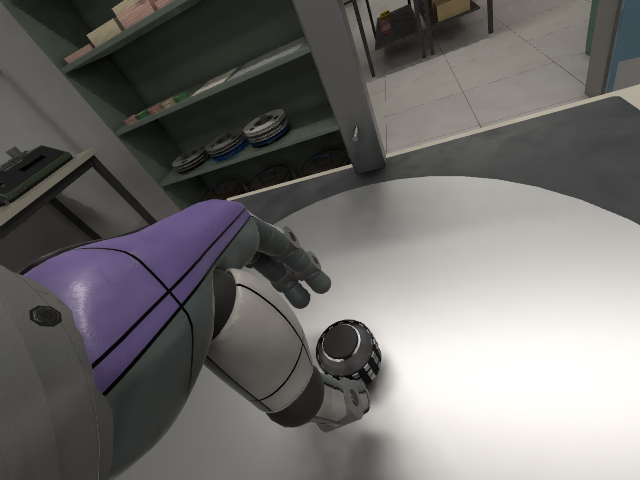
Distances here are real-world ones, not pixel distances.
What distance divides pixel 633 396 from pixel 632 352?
2.2 cm

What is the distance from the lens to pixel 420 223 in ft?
0.879

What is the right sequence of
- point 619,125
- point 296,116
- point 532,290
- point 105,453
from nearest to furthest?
point 105,453 → point 532,290 → point 619,125 → point 296,116

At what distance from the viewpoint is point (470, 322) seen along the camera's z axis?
0.191 m

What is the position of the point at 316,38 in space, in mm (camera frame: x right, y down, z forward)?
(-3, -193, 295)

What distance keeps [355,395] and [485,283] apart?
0.124 meters

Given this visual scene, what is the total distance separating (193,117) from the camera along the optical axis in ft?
6.869

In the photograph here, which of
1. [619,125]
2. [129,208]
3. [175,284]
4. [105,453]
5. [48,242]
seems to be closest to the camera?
[105,453]

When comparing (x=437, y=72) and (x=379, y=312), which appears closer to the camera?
(x=379, y=312)

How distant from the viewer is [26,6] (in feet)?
4.944

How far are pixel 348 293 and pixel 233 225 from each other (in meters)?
0.149

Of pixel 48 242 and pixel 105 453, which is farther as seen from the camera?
pixel 48 242

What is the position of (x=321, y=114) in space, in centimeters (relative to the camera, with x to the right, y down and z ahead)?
(0.9, -73.7, 181.3)

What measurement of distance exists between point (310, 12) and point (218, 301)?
0.984 feet

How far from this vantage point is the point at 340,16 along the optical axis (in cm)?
28.1

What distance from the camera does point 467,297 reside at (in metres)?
0.203

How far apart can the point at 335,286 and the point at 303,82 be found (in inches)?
73.28

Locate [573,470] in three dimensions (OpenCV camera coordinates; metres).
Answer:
(0.107, 0.097, 0.130)

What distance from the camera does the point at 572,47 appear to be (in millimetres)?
2275

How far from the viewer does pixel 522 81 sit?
2201mm

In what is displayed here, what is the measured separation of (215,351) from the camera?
0.084 metres

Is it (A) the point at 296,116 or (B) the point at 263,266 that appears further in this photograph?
(A) the point at 296,116

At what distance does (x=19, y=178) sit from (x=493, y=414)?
222.9 centimetres
